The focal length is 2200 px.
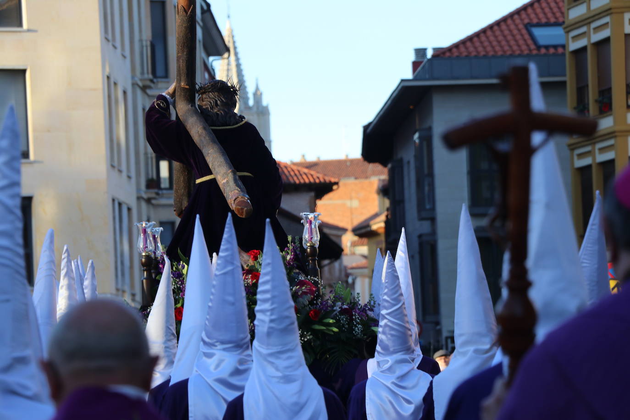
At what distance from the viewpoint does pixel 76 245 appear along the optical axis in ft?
171

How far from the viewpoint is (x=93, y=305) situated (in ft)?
18.1

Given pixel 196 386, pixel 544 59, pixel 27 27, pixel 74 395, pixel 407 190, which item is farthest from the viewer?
pixel 407 190

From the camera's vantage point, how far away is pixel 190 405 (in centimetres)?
1127

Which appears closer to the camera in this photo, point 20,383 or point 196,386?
point 20,383

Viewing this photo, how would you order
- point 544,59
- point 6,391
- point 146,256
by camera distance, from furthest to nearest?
1. point 544,59
2. point 146,256
3. point 6,391

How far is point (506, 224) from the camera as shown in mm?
6102

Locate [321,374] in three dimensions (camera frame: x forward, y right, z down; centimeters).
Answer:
(1575, 4, 118)

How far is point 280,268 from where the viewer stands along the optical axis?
10.6 m

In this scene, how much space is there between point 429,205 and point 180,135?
4795 centimetres

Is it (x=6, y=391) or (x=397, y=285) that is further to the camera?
(x=397, y=285)

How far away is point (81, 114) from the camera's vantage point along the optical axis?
5291 cm

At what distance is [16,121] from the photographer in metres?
7.48

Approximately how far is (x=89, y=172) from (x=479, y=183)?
14.6 m

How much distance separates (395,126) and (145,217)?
1462 cm

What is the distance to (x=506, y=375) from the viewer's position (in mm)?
6520

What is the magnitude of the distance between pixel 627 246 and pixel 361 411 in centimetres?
791

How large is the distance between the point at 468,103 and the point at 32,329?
56.5m

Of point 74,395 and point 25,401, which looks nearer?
point 74,395

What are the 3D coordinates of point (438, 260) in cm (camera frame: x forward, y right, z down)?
(6450, 361, 149)

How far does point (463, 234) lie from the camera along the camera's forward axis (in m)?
11.5

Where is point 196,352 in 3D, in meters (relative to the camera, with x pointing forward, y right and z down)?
(12.52, -0.67, 0.81)

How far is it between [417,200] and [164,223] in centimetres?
841
